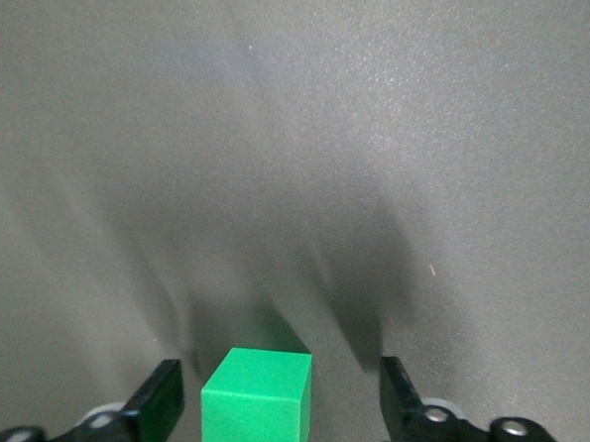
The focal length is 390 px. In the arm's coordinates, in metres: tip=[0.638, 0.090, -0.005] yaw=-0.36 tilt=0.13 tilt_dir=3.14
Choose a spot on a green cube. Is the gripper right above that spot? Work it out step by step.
Green cube: pixel (256, 411)
Where the gripper would land: (282, 387)
Offset right in the picture ≈ -0.003 m
Offset up in the picture ≈ 0.010 m (as if seen from straight overhead; perspective puts the point's pixel below the landing spot)
Picture right, in the arm's axes = (cos(yaw), sin(yaw)) = (cos(-0.36), sin(-0.36)) = (0.936, -0.352)
Picture up, in the arm's axes = (-sin(yaw), cos(yaw)) = (0.352, 0.936)
Move = offset right × picture right + offset up × picture up = -0.003 × (0.936, -0.352) + 0.010 × (0.352, 0.936) = (0.001, 0.010) m
New position = tip + move = (0.638, 0.090) + (0.001, 0.010) = (0.639, 0.100) m
Length of the move = √(0.001² + 0.010²) = 0.010 m
Lined up (within 0.02 m)? 0.010 < 0.02, so yes
